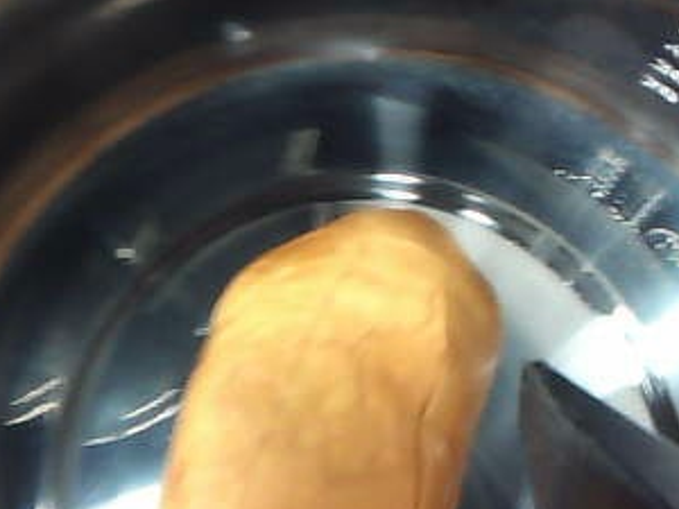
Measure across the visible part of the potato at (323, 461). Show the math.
Physical size: about 4.6 cm
Edges: (178, 420), (458, 500)
Apparent size = sqrt((458 - 178)^2 + (500 - 420)^2) = 291 px
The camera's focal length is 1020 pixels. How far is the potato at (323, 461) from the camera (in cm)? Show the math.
Distance = focal length * physical size / apparent size = 1020 * 4.6 / 291 = 16.1 cm
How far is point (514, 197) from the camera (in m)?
0.226
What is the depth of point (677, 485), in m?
0.095
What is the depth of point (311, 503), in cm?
15.3
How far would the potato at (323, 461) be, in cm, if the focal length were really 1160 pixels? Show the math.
Distance = focal length * physical size / apparent size = 1160 * 4.6 / 291 = 18.3 cm
